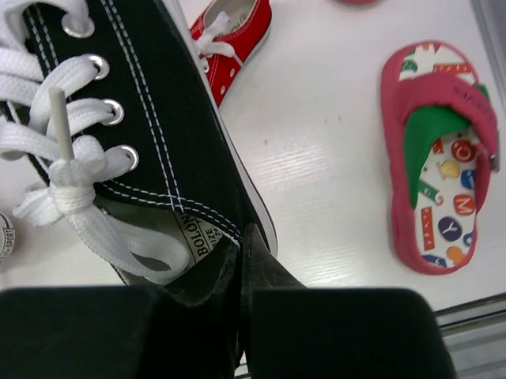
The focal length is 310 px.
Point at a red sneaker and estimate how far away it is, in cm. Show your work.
Position in the image: (232, 28)
Edges: (197, 20), (249, 57)
Size in the image = sqrt((249 - 197)^2 + (57 - 20)^2) = 64 px
Physical size: about 6.1 cm
Depth = focal length * physical size / size in the image = 310 * 6.1 / 64 = 29.5 cm
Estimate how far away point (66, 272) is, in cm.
35.1
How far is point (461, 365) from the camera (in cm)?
34.8
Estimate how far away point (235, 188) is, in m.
0.137
